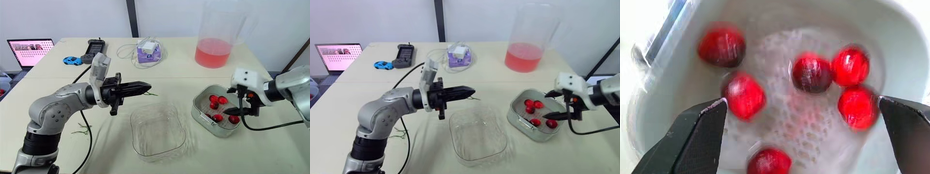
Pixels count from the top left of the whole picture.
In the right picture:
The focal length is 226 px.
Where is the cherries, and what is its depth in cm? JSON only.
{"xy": [743, 96], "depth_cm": 15.0}
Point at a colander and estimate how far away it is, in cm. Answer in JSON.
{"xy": [789, 120], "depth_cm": 17.4}
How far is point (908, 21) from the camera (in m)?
0.142
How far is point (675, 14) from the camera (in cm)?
10.5
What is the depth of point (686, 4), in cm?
10.7
